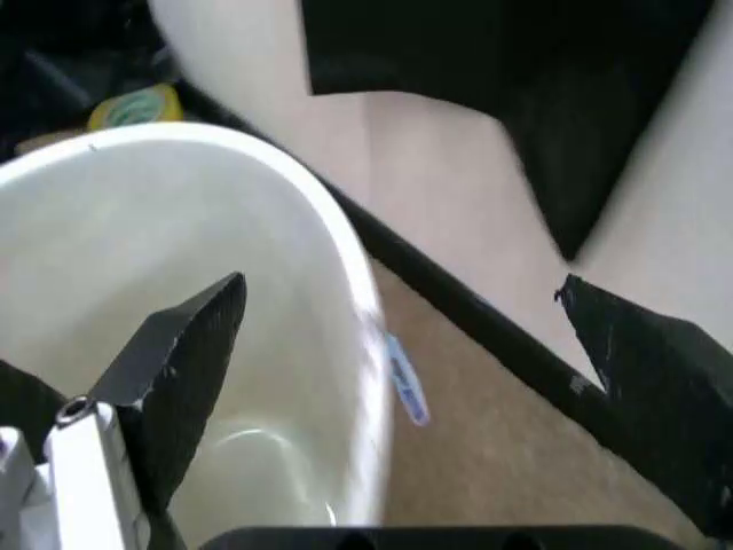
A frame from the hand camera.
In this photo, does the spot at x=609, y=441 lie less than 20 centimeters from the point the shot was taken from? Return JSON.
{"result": false}
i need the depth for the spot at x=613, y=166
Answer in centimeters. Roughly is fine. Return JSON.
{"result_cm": 21}
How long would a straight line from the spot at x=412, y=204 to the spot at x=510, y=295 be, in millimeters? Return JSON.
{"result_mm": 131}
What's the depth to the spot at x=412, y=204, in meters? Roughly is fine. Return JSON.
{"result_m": 0.44}
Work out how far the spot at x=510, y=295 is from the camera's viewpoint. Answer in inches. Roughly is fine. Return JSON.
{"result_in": 16}
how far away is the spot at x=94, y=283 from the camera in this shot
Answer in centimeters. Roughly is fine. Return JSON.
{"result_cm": 24}
